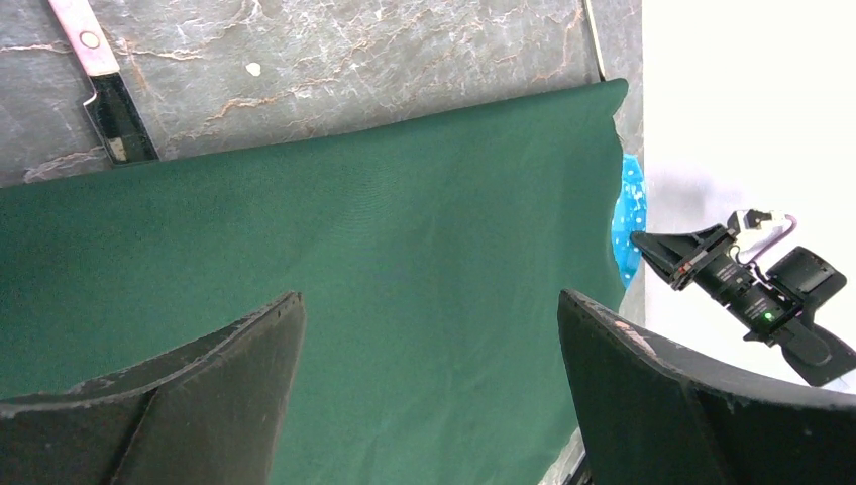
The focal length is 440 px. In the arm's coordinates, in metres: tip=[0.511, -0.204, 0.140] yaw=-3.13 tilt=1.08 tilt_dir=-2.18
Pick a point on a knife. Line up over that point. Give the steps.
Knife: at (101, 86)
Where the gripper would land: (267, 267)
Error right in the image ≈ -0.067 m
Error up in the image ≈ 0.081 m
Image right, in the arm's axes = (cos(yaw), sin(yaw)) = (cos(-3.13), sin(-3.13)) = (-1.000, -0.012)
Image up, in the arm's axes = (-sin(yaw), cos(yaw)) = (0.012, -1.000)
Move = error right * image right + error up * image up = -0.067 * (-1.000, -0.012) + 0.081 * (0.012, -1.000) = (0.068, -0.080) m
Target = tip + move = (0.511, -0.204) + (0.068, -0.080) = (0.579, -0.284) m
Distance to move = sqrt(0.068^2 + (-0.080)^2) = 0.105 m
Lined up to begin with (within 0.02 m)? 0.105 >= 0.02, so no
